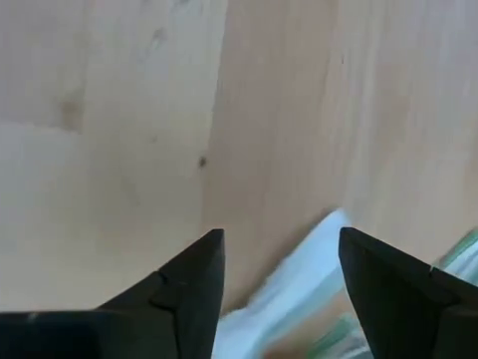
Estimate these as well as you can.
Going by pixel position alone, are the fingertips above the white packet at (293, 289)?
Yes.

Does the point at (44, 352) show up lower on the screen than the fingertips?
Yes.

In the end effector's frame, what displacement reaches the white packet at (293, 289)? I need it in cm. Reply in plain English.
To get to the white packet at (293, 289): 0.9 centimeters right, 4.1 centimeters down and 2.5 centimeters forward.

